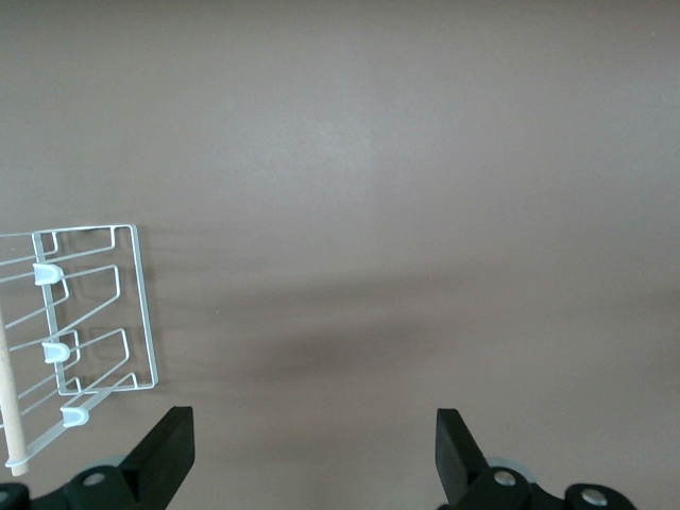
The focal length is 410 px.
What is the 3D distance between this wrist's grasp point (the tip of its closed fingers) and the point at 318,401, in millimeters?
435

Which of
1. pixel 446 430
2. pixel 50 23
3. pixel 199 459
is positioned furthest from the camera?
pixel 199 459

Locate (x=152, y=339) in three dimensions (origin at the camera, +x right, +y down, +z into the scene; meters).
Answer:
(-0.261, 0.109, 0.561)

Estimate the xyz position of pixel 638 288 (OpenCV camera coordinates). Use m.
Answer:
(0.404, 0.040, 0.559)

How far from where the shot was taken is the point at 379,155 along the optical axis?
528 millimetres

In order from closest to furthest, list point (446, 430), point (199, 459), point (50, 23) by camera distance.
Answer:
point (446, 430), point (50, 23), point (199, 459)

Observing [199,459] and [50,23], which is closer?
[50,23]

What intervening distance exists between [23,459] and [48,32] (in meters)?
0.49

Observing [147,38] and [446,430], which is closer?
[446,430]

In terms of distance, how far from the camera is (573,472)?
1.963ft

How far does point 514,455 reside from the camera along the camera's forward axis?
59.3 cm

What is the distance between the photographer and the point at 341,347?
566mm

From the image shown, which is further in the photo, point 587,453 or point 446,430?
point 587,453

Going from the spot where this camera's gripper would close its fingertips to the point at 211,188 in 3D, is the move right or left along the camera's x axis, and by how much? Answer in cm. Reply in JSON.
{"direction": "left", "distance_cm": 16.0}

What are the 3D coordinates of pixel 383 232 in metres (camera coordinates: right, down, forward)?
(0.052, -0.036, 0.543)

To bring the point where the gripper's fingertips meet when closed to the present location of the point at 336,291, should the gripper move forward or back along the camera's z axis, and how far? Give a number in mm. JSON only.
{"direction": "forward", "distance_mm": 390}

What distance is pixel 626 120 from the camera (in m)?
0.53

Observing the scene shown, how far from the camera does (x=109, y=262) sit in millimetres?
544

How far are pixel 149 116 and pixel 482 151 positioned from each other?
1.403ft

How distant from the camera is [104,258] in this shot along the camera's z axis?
544mm

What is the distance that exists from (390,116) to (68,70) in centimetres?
40.6

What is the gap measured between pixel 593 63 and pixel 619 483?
0.59 meters

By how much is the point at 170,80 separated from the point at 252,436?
0.49 m

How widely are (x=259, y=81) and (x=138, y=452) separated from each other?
48.7 cm

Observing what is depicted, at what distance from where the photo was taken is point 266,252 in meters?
0.55

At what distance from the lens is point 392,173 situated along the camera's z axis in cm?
53.2

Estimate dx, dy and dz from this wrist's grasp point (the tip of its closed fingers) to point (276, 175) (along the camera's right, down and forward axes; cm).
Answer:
(-7.5, -17.0, 36.6)
